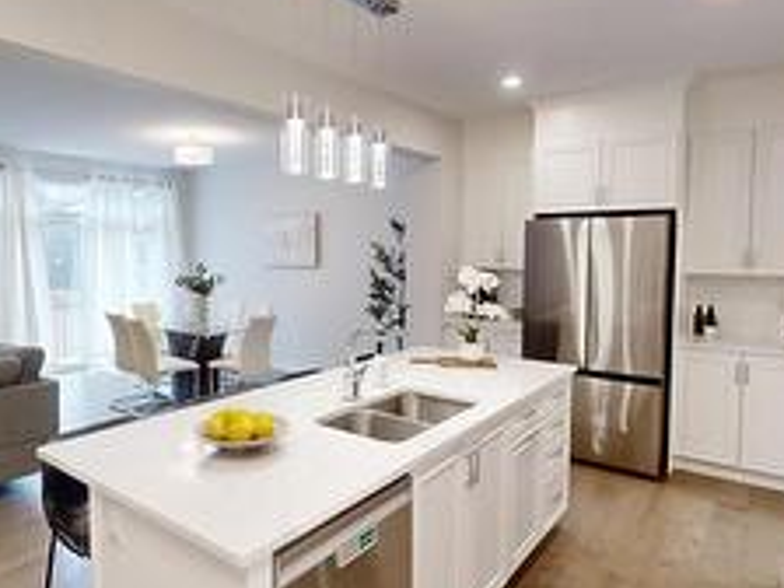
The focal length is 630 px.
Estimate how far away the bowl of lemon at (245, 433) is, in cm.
184.7
